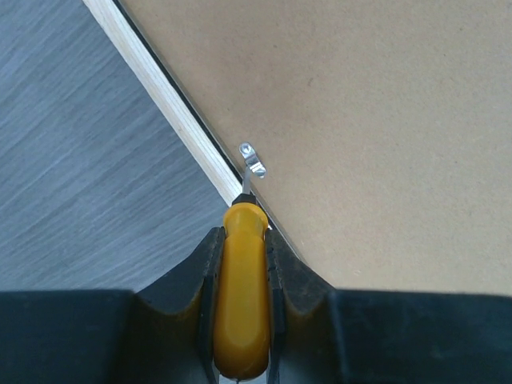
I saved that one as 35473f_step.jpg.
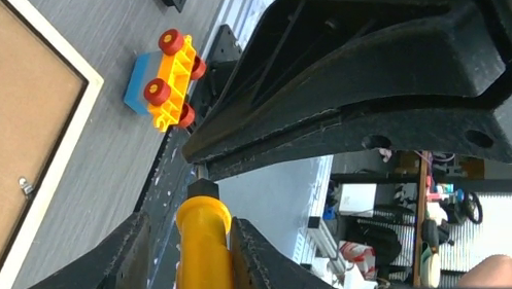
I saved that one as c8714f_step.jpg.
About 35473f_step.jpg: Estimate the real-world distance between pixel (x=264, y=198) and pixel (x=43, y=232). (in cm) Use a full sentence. The distance separating pixel (x=264, y=198) and pixel (x=43, y=232) is roughly 17.8 centimeters.
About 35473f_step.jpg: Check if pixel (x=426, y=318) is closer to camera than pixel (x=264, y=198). yes
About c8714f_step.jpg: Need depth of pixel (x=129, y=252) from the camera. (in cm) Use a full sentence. The depth of pixel (x=129, y=252) is 10.0 centimeters.
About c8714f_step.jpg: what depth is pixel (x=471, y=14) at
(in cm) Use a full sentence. Judging by eye, pixel (x=471, y=14) is 10.9 centimeters from the camera.
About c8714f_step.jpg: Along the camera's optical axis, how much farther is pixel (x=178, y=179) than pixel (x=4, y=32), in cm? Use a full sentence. From the camera, pixel (x=178, y=179) is more distant than pixel (x=4, y=32) by 23.0 centimeters.
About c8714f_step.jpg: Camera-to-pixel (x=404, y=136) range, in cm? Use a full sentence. The depth of pixel (x=404, y=136) is 14.8 centimeters.
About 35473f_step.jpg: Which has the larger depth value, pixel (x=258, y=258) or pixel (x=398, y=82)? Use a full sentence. Of pixel (x=258, y=258) and pixel (x=398, y=82), the more distant from the viewpoint is pixel (x=398, y=82).
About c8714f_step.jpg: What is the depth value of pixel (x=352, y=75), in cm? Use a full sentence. The camera sees pixel (x=352, y=75) at a depth of 13.7 centimeters.
